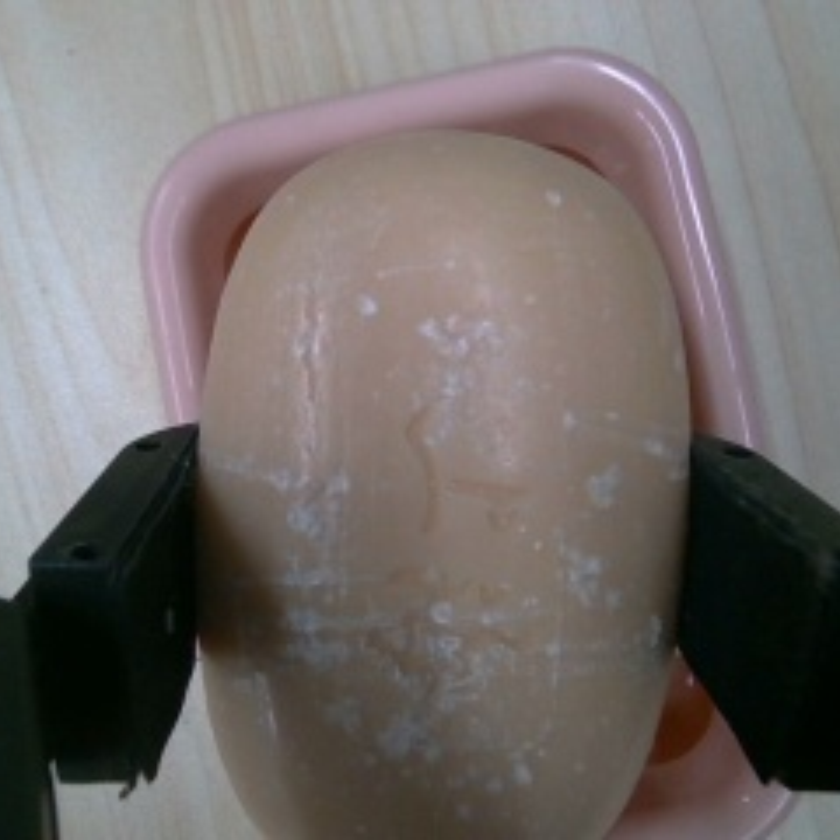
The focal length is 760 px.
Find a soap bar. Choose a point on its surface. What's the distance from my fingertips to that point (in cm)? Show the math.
Where the fingertips would meet: at (415, 463), depth ≈ 11.2 cm
Soap bar: at (446, 425), depth ≈ 7.0 cm
Forward = object depth - fingertip depth = 7.0 - 11.2 = -4.2 cm
Right of the fingertips ≈ -0.1 cm
Down from the fingertips ≈ -0.6 cm
Total distance = √(forward² + right² + down²) = √((-4.2)² + (-0.1)² + (-0.6)²) = 4.2 cm
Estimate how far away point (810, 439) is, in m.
0.140
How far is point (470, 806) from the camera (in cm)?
7.0
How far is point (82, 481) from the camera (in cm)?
14.9
